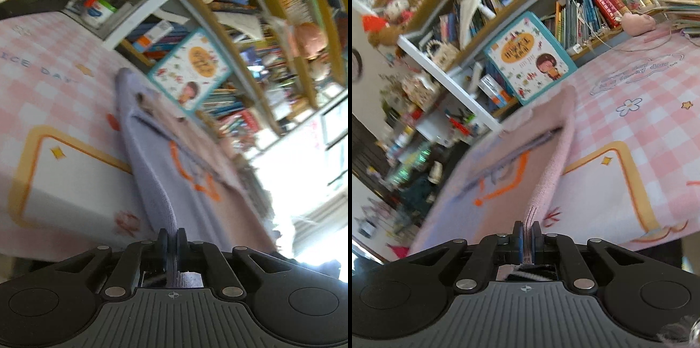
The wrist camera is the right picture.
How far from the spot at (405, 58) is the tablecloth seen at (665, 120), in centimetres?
As the crow flies, the tablecloth seen at (665, 120) to the spot at (405, 58) is 118.0 centimeters.
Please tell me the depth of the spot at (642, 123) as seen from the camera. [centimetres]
Along the camera's viewing axis, the spot at (642, 123) is 21.1 centimeters out.
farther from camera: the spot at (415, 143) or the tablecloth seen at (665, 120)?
Looking at the spot at (415, 143) and the tablecloth seen at (665, 120), the one further back is the spot at (415, 143).
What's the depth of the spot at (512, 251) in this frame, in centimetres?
The spot at (512, 251) has a depth from the camera of 9.1 centimeters.
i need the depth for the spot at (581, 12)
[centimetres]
Along the camera's viewing axis, the spot at (581, 12) is 51.5 centimeters out.
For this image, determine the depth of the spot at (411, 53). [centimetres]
From where the picture was taken, the spot at (411, 53) is about 62.0 centimeters away.
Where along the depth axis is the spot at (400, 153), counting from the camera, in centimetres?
Seen from the camera, the spot at (400, 153) lies at a depth of 117.1 centimeters.
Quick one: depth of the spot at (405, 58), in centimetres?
The estimated depth of the spot at (405, 58) from the camera is 81.5 centimeters.
